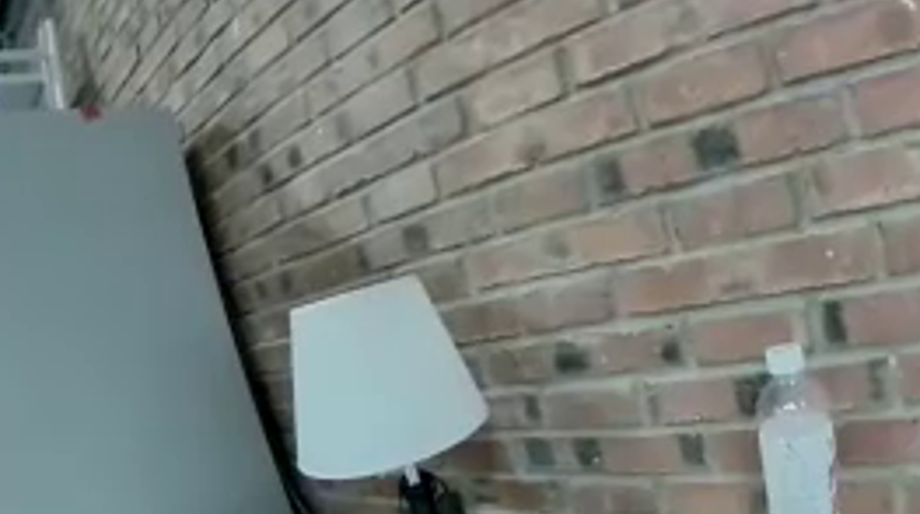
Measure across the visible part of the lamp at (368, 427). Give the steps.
Actual span ≈ 19.0 cm
Edges: (295, 431), (480, 422)
Apparent span = √((480 - 295)² + (431 - 422)²) = 185 px
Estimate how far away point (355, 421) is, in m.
0.49
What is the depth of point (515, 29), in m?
0.50
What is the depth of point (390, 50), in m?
0.60
